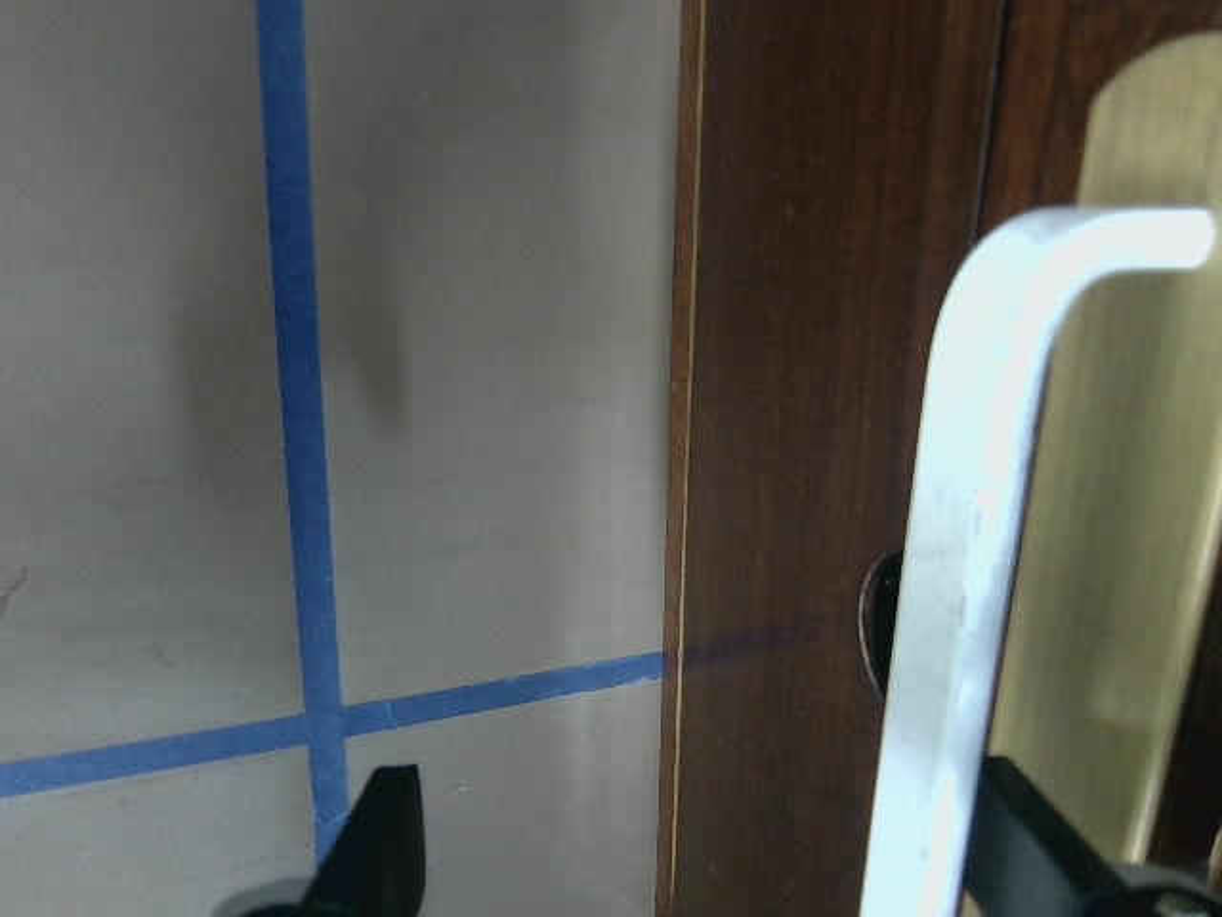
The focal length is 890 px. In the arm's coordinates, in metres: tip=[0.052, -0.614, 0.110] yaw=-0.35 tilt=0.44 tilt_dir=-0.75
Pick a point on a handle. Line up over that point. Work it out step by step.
Handle: at (1016, 287)
Where the gripper would land: (504, 559)
Gap right in the picture ≈ 0.022 m
Gap up in the picture ≈ 0.089 m
Picture right, in the arm's axes = (cos(yaw), sin(yaw)) = (cos(-0.35), sin(-0.35)) = (0.939, -0.343)
Picture up, in the arm's axes = (-sin(yaw), cos(yaw)) = (0.343, 0.939)
Move = gap right · picture right + gap up · picture up = 0.022 · (0.939, -0.343) + 0.089 · (0.343, 0.939) = (0.051, 0.076) m
New position = tip + move = (0.052, -0.614) + (0.051, 0.076) = (0.103, -0.538) m
Length of the move = √(0.051² + 0.076²) = 0.092 m
Lined up to begin with (within 0.02 m)? 0.092 ≥ 0.02, so no
